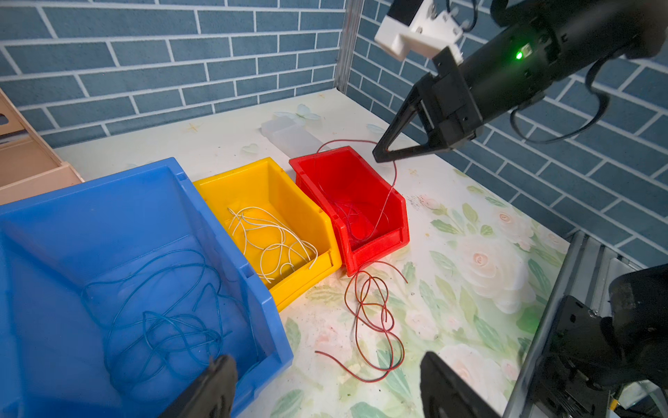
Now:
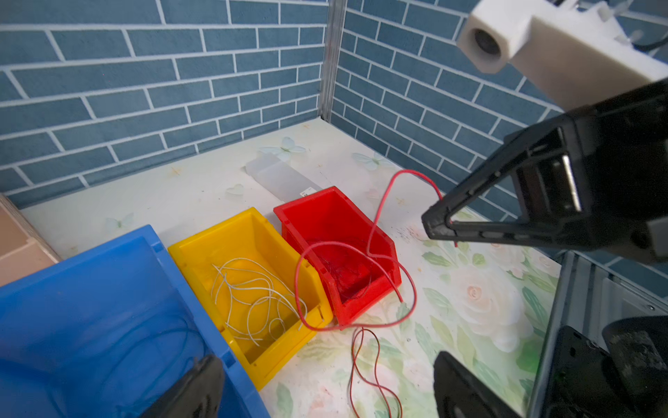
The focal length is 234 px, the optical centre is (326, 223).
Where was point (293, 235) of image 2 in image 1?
[307, 185]
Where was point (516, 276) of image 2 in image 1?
[523, 248]
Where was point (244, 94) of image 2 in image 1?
[262, 56]
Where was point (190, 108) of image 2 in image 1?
[209, 66]
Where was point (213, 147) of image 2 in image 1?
[229, 108]
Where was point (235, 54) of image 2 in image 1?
[255, 12]
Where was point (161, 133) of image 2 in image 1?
[180, 88]
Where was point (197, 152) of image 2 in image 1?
[214, 112]
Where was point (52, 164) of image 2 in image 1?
[77, 109]
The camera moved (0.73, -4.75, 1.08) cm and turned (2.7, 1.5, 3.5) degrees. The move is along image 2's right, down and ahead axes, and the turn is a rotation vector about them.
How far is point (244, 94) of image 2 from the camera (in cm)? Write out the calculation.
Match in image 1: (262, 56)
Lens distortion: small, but non-square pixels can throw off triangulation
Estimated depth ≈ 56.2 cm
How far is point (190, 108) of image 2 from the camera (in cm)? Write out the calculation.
Match in image 1: (209, 66)
Lens distortion: small, but non-square pixels can throw off triangulation
Estimated depth ≈ 49.9 cm
